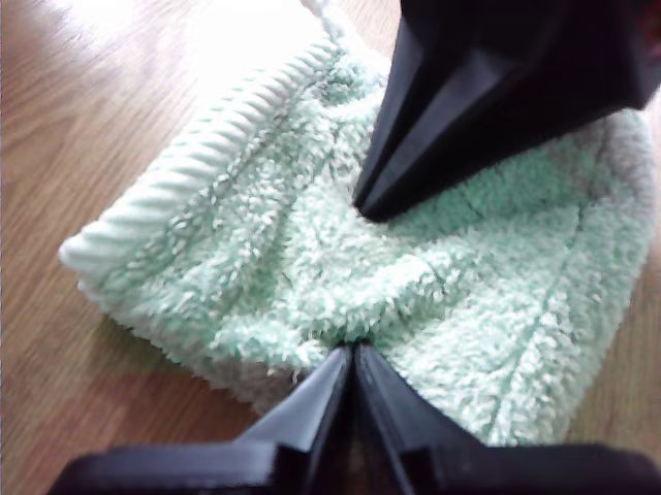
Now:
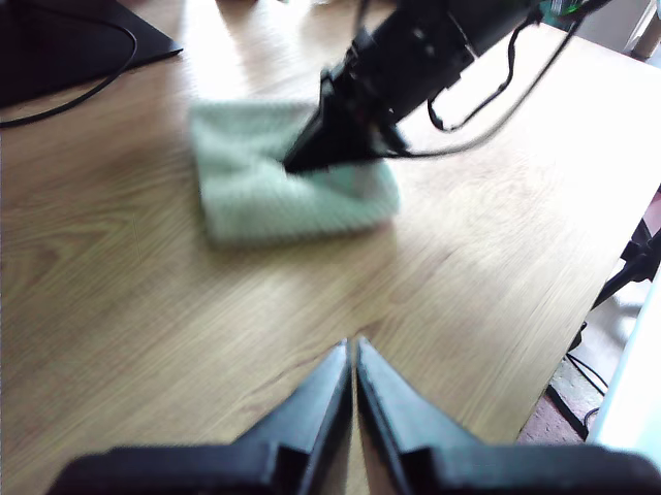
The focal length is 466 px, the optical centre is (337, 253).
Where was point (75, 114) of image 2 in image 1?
out of view
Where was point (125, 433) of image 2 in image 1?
out of view
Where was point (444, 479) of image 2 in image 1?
on the gripper
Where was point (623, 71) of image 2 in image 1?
out of view
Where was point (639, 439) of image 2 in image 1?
out of view
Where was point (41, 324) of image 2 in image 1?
out of view
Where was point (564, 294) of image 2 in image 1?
out of view
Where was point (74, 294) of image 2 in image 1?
out of view
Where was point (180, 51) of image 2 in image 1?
out of view
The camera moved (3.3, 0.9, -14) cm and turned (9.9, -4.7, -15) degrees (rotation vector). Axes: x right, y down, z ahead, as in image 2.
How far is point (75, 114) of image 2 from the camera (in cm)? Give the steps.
Same point in image 1: out of view, so can't triangulate
Estimated depth ≈ 38.5 cm
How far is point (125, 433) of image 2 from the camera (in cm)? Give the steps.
Same point in image 1: out of view, so can't triangulate
Estimated depth ≈ 22.3 cm
